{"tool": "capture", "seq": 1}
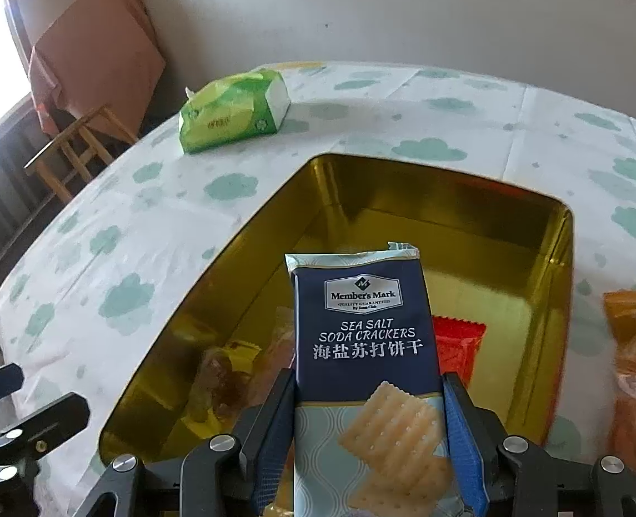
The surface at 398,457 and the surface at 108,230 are 391 millimetres apart.
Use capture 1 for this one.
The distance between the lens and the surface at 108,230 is 351 millimetres.
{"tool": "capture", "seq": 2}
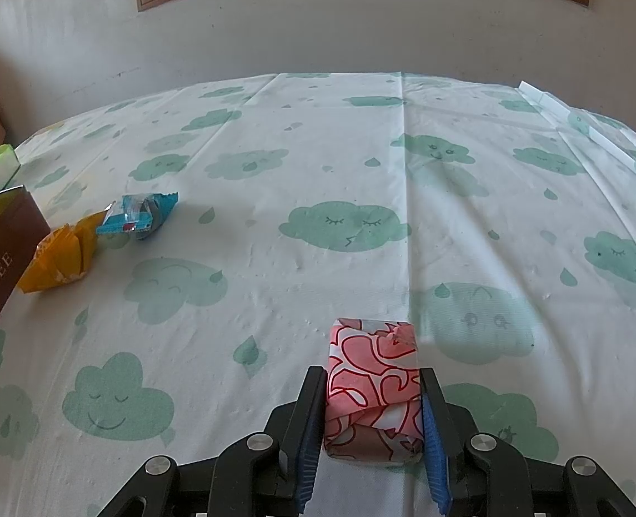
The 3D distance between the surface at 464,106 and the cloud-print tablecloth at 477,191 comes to 177 millimetres.
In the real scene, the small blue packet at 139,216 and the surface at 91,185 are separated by 167 millimetres, point to point.
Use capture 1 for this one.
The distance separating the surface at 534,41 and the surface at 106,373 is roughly 1229 millimetres.
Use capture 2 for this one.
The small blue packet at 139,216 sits 183 millimetres from the camera.
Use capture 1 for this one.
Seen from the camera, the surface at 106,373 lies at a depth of 214 millimetres.
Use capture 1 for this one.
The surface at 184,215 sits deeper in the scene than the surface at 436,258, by 106 millimetres.
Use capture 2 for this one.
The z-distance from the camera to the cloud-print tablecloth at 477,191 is 209 millimetres.
